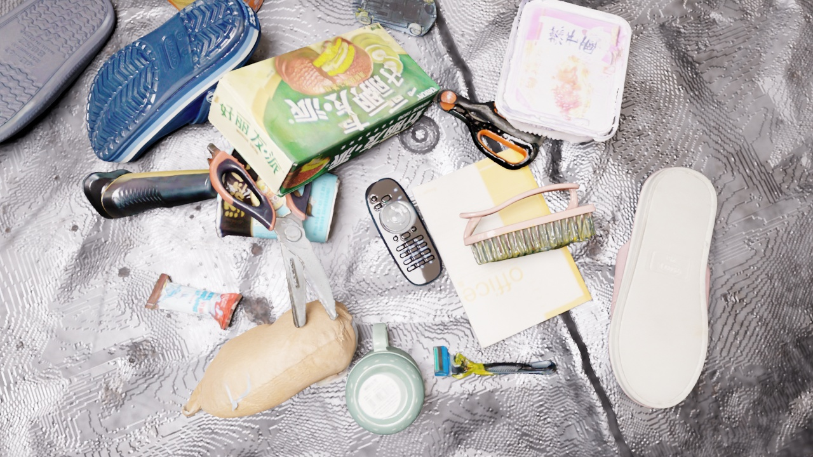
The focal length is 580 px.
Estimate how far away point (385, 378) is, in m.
0.583
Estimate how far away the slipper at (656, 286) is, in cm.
66.5
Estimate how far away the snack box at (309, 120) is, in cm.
62.6
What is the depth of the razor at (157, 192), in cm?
66.3
